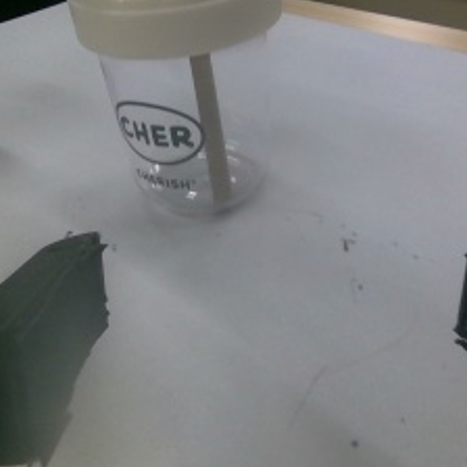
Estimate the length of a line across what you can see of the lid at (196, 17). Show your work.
Real size ~ 7.4 cm
Opposite edges: (74, 17), (278, 17)
Size in the image = 278 - 74 = 204 px
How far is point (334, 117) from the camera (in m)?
0.285
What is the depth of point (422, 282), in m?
0.186
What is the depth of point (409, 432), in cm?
14.3
